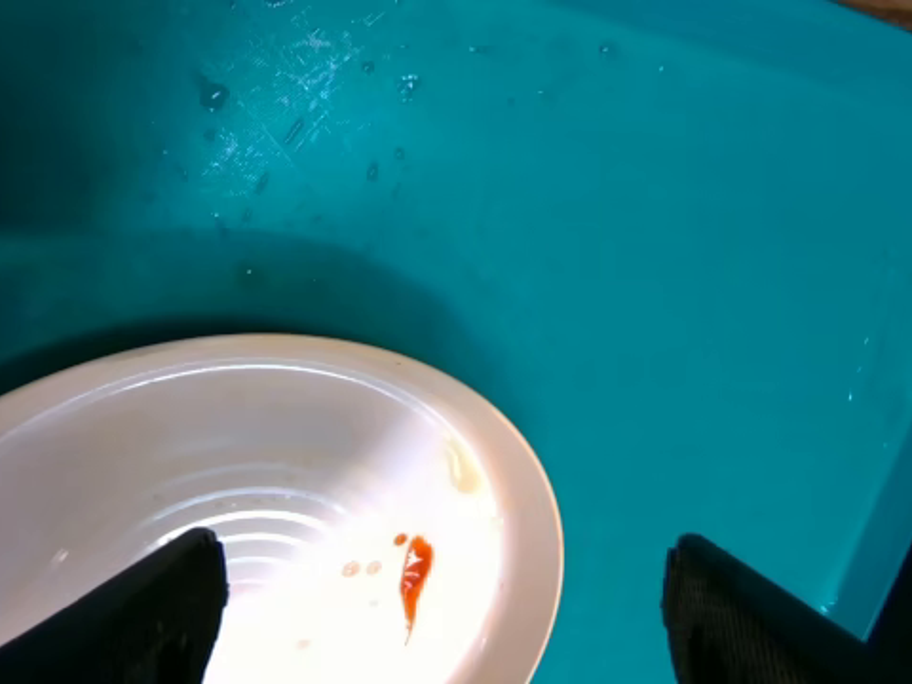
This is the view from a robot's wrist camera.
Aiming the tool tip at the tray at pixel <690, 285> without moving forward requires 8.0 cm right and 0.1 cm up.
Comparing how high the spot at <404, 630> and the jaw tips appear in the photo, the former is lower.
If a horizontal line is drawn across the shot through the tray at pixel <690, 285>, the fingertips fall below it.
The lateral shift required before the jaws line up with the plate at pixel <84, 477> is 7.9 cm left.
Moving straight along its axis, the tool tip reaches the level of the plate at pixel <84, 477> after 3.7 cm.
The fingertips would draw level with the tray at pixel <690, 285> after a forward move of 11.7 cm.
